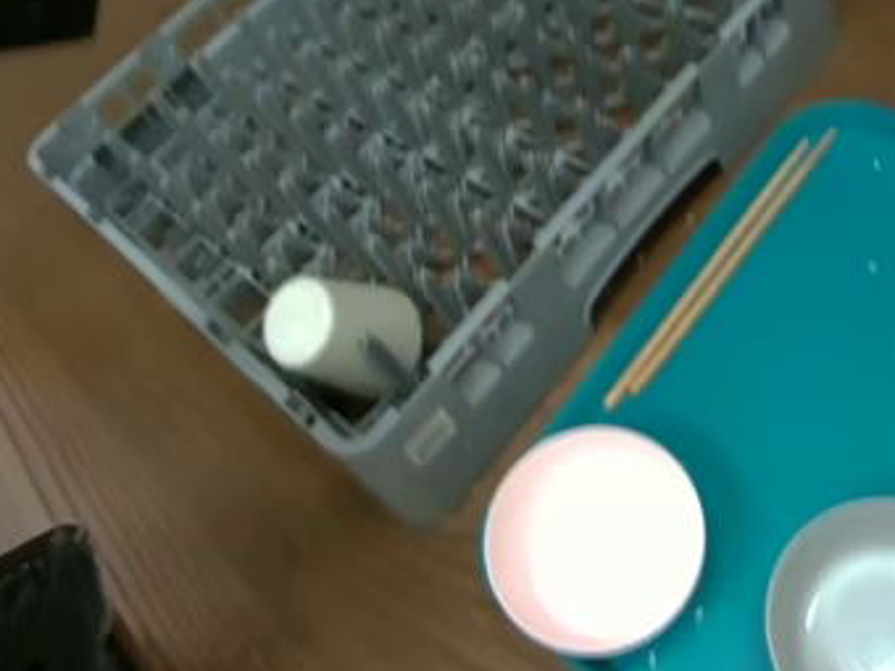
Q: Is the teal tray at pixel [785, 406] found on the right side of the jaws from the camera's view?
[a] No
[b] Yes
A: b
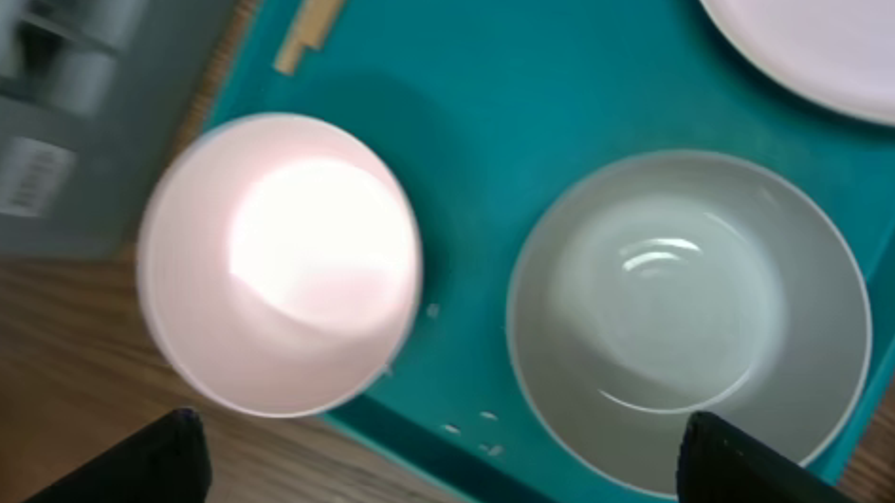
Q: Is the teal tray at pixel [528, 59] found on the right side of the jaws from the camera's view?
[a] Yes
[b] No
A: a
